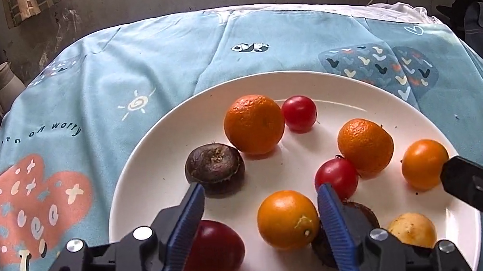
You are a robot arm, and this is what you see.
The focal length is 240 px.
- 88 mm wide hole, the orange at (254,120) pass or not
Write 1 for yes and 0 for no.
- 1
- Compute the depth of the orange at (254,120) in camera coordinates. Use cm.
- 17.5 cm
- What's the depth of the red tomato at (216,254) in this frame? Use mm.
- 108 mm
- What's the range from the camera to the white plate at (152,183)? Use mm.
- 163 mm
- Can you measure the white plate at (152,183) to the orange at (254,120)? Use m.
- 0.088 m
